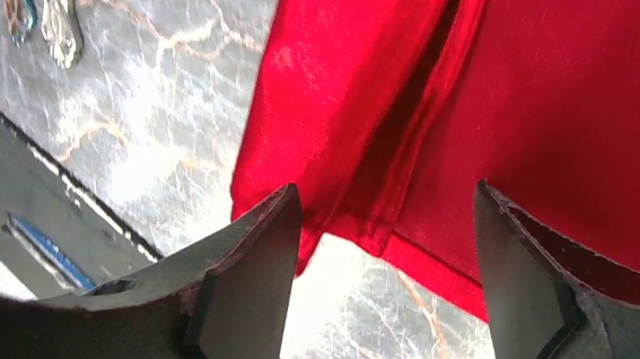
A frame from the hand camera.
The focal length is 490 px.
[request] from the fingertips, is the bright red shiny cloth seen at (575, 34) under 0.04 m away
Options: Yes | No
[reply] No
